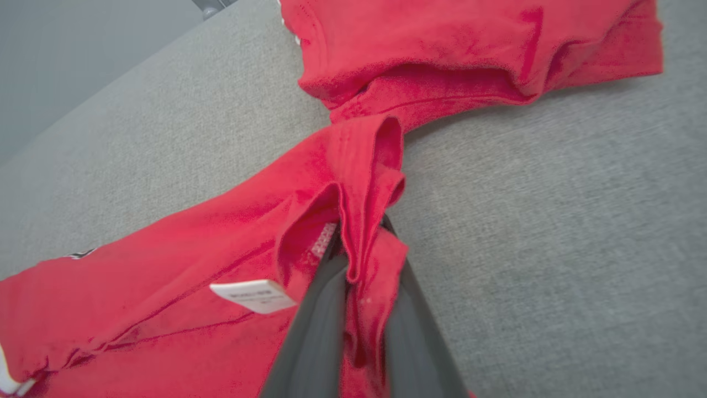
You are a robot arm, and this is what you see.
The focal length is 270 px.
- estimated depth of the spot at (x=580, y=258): 11.5cm
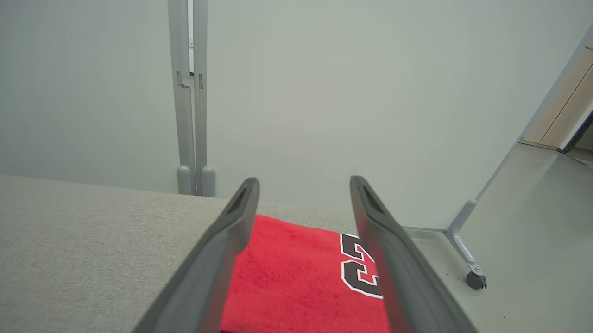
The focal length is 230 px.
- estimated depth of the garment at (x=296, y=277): 22.4cm
